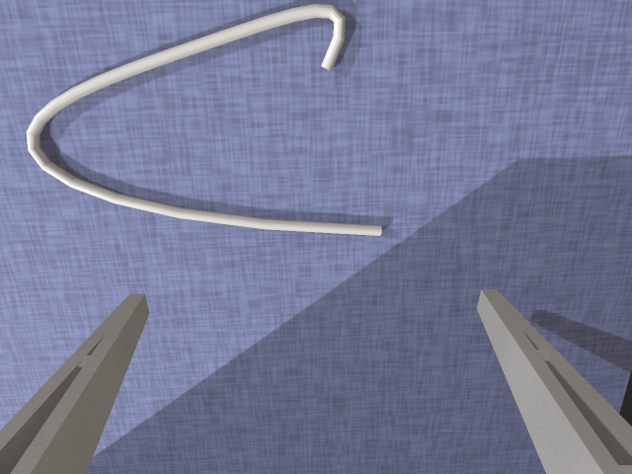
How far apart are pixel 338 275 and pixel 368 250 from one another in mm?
20

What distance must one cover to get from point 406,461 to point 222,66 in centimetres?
23.9

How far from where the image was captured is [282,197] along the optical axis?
203 millimetres

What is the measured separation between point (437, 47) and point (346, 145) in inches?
2.14

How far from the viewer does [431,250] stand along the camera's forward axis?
0.709 feet

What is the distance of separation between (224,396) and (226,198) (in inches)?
4.42

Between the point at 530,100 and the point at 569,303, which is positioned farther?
the point at 569,303

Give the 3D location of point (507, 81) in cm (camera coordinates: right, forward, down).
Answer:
(8.2, 18.9, -6.6)

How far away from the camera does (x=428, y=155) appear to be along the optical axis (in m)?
0.199

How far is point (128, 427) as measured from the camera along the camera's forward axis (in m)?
0.247

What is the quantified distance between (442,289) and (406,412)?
0.259ft

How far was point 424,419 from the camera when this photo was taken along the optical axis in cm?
25.4

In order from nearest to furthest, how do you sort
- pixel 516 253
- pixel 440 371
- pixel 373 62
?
pixel 373 62, pixel 516 253, pixel 440 371

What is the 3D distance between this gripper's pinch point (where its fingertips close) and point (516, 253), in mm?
139

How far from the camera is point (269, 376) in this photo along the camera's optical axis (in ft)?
0.784

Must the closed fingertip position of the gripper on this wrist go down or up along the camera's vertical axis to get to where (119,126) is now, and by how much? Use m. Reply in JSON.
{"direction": "up", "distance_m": 0.065}

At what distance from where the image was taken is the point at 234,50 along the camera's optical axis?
0.180 m

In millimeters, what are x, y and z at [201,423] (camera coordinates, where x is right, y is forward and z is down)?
(-64, 248, 104)

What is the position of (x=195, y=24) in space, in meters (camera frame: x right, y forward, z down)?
(-0.048, 0.176, -0.085)

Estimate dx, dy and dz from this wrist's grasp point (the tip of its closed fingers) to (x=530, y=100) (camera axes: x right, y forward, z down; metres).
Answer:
(0.094, 0.070, -0.077)

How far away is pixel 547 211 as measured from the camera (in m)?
0.211

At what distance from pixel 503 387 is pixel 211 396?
162 mm

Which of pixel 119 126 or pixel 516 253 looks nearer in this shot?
pixel 119 126

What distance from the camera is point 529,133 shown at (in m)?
0.198

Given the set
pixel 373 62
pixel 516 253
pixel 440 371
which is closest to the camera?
pixel 373 62
